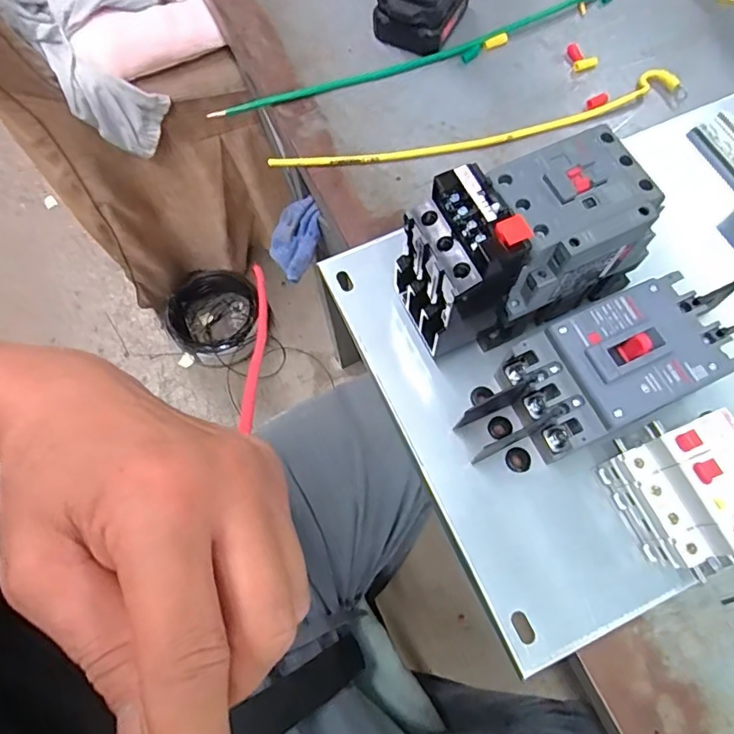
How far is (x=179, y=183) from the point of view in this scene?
2.993 feet

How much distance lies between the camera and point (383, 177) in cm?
47.1

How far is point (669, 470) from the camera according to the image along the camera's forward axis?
322mm

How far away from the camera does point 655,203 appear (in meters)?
0.312

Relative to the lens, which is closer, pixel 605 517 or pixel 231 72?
pixel 605 517

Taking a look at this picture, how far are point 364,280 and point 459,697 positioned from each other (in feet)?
1.502

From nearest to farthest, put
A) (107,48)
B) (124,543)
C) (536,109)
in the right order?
1. (124,543)
2. (536,109)
3. (107,48)

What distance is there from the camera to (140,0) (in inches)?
29.24

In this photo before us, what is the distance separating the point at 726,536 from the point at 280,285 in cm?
100.1

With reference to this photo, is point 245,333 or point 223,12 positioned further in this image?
point 245,333

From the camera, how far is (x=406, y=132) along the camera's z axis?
0.489 metres

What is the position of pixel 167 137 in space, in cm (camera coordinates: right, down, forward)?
(-31.4, -36.0, 82.4)

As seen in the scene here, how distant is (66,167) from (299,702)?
815 mm

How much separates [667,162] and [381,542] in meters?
0.437

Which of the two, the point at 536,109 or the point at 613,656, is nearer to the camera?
the point at 613,656

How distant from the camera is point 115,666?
5.93 inches

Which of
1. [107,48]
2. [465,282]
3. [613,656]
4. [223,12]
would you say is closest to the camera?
[465,282]

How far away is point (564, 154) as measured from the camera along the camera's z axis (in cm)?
32.5

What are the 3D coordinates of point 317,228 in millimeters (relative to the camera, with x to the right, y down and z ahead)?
(-53, -148, 561)

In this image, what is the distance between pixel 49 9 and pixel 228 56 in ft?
0.846

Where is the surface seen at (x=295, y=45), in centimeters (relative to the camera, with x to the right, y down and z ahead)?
(-7.6, -33.9, 55.4)

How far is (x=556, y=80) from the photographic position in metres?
0.510

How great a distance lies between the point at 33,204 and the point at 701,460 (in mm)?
1426
